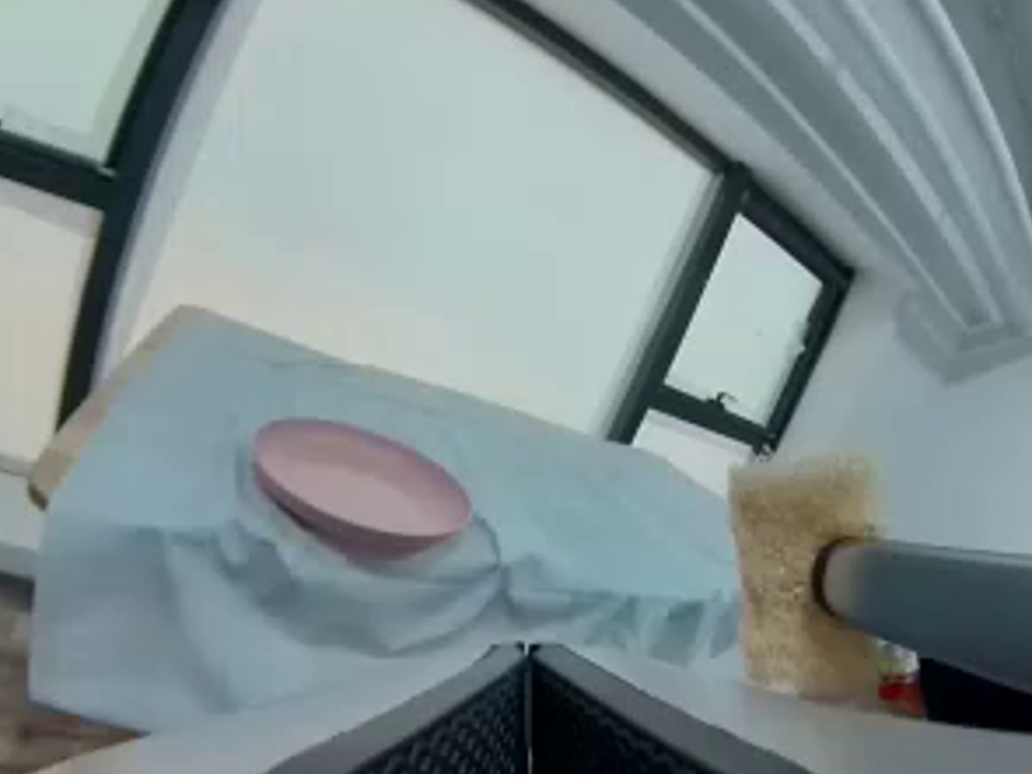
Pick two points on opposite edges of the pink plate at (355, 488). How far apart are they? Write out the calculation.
True span ≈ 23.4 cm
Edges: (256, 438), (450, 535)
Span in pixels = sqrt((450 - 256)^2 + (535 - 438)^2) = 217 px
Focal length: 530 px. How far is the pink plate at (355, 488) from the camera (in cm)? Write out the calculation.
Distance from the camera = focal length * true span / span in pixels = 530 * 23.4 / 217 = 57.2 cm
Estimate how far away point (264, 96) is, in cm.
116.0
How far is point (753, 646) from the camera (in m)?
0.143
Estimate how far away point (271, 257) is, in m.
1.287
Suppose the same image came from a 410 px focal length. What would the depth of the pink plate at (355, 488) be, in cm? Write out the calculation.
Distance from the camera = focal length * true span / span in pixels = 410 * 23.4 / 217 = 44.2 cm
